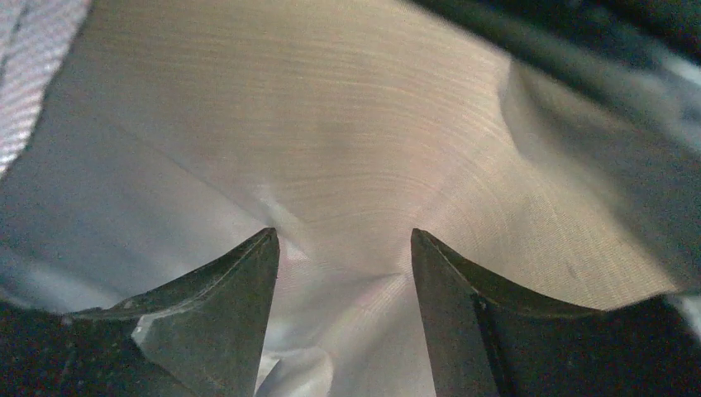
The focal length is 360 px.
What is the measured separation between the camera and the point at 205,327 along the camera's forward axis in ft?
0.245

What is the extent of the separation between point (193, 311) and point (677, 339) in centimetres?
7.2

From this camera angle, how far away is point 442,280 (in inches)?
4.07

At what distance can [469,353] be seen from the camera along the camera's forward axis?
0.081 m

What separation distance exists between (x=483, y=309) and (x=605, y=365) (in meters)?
0.031

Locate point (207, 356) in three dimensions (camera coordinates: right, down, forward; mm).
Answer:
(-30, 34, 76)

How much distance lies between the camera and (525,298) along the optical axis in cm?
7.7

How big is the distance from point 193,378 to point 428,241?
8.3 centimetres

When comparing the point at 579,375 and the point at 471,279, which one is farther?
the point at 471,279

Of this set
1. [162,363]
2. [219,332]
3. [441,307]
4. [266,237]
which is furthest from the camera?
[266,237]

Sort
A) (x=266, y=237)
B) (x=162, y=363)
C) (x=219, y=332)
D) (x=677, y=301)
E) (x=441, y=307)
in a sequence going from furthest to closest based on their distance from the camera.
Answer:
1. (x=266, y=237)
2. (x=441, y=307)
3. (x=219, y=332)
4. (x=162, y=363)
5. (x=677, y=301)

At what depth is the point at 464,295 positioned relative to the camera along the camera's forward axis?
0.084m

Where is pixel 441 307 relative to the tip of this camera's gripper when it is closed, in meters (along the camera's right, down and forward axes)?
(0.034, 0.015, -0.044)

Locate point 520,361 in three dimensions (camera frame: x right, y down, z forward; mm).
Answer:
(29, 27, 58)

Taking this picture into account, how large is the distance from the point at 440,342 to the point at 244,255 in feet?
0.216

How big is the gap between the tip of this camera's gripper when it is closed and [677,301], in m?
0.122

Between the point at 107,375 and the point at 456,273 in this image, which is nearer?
the point at 107,375

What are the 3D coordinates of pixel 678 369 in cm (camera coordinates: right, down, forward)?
(3.2, 1.7, 3.4)

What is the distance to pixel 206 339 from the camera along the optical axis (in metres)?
0.075

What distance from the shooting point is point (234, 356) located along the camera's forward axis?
9.3 cm

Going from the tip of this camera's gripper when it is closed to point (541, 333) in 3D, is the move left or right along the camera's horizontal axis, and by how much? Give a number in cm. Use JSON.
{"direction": "right", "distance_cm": 3.4}

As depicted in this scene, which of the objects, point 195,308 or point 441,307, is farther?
point 441,307

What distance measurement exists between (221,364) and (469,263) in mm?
72

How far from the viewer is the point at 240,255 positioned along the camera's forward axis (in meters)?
0.110

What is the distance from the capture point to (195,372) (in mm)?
70
